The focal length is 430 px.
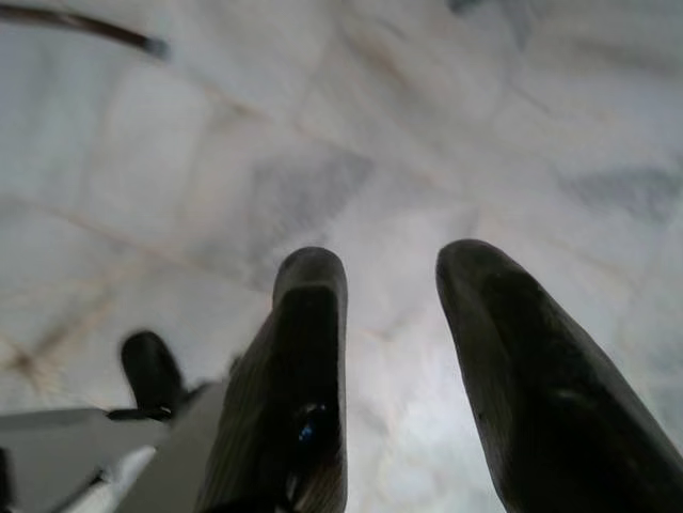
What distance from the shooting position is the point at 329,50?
634mm

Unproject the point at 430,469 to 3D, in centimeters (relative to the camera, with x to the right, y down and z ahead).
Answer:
(13.3, 32.0, 61.3)

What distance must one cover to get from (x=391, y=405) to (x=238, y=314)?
0.258 m

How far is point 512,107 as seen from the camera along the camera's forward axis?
2.114 feet

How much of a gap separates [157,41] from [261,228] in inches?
12.52

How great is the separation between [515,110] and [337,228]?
0.329 metres

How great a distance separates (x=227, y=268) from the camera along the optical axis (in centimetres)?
61.5

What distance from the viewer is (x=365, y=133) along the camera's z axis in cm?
63.1

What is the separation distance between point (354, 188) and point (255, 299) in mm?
218

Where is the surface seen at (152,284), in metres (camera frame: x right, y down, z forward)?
(-0.270, 0.049, 0.609)

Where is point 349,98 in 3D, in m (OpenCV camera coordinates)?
(0.015, -0.226, 0.632)

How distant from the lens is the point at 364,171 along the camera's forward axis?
2.062 ft

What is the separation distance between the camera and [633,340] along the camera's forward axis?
2.084 ft

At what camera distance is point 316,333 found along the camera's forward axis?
0.064m

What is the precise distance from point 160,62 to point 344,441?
27.14 inches

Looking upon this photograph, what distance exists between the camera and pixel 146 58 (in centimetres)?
62.3

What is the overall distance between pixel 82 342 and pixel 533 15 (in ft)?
2.776

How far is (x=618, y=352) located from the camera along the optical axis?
2.078 ft
